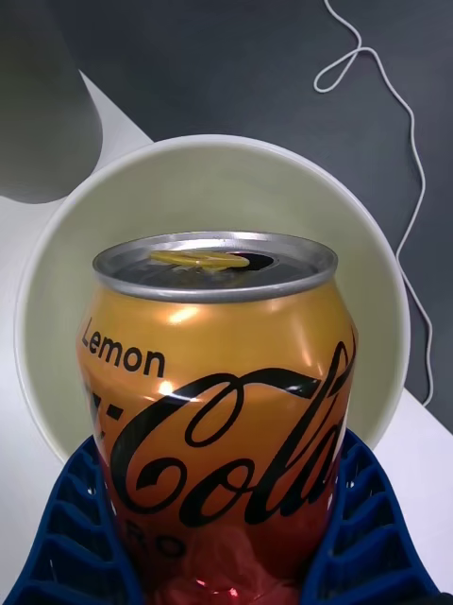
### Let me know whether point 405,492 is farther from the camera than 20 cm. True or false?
true

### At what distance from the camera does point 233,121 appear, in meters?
1.125 m or so.

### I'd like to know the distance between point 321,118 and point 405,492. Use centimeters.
About 106.4 cm.

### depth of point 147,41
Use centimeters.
Somewhere near 112.2 cm.

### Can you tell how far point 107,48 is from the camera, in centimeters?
Estimated at 111.6 cm.

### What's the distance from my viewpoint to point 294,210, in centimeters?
Estimated at 22.9 cm.

